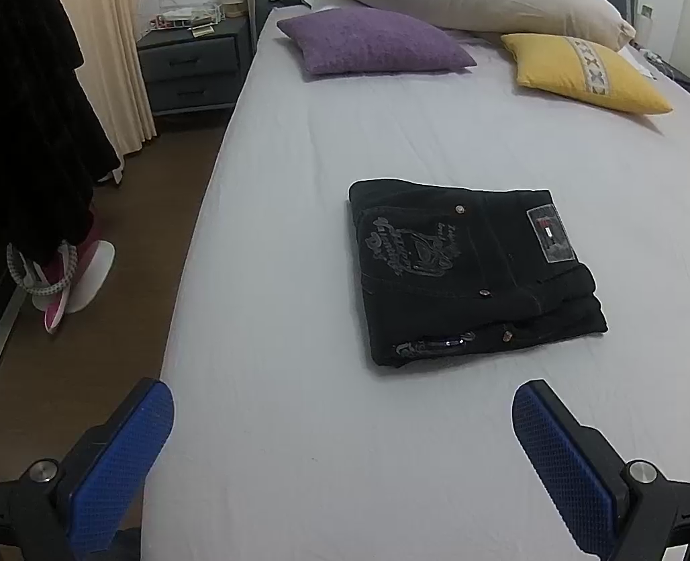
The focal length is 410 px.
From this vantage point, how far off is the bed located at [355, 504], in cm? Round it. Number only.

26

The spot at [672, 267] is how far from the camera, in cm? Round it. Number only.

43

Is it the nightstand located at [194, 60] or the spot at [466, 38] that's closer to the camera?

spot at [466, 38]

